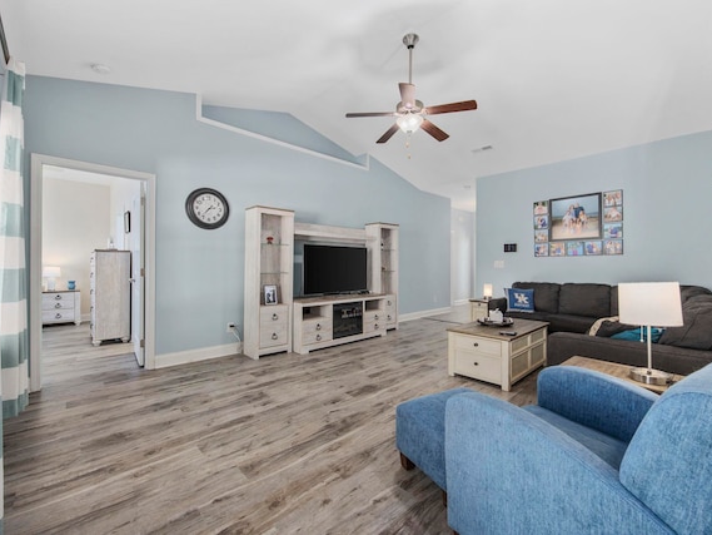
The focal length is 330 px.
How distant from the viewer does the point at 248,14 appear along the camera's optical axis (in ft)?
8.47

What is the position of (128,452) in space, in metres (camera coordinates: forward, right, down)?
(2.01, -1.39, 1.13)

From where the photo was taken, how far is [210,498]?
1622 mm

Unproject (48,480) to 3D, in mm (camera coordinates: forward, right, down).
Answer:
(1768, -1645, 1138)

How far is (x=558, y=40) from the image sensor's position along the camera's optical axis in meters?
2.97

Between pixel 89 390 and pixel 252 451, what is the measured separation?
2.00 m

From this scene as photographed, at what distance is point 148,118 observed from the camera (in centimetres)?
356

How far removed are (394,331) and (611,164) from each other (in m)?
3.99

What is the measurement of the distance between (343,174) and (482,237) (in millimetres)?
2799

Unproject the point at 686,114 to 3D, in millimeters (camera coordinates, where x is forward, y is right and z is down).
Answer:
(3712, 3811, -1760)

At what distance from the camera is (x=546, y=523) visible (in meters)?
0.95

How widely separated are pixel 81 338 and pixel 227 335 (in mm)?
2703

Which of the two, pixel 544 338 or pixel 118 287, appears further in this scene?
pixel 118 287

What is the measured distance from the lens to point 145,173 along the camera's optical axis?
139 inches

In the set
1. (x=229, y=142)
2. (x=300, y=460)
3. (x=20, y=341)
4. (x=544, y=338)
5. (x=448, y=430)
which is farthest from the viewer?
(x=229, y=142)

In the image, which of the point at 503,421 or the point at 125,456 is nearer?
the point at 503,421

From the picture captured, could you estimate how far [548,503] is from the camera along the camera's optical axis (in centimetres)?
94

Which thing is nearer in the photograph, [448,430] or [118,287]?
[448,430]

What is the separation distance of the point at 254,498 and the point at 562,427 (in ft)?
4.83

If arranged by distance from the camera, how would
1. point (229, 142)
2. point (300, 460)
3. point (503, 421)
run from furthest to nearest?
point (229, 142) → point (300, 460) → point (503, 421)

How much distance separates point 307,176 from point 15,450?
13.3 ft

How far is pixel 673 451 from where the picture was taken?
2.43 ft

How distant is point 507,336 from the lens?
9.51 ft
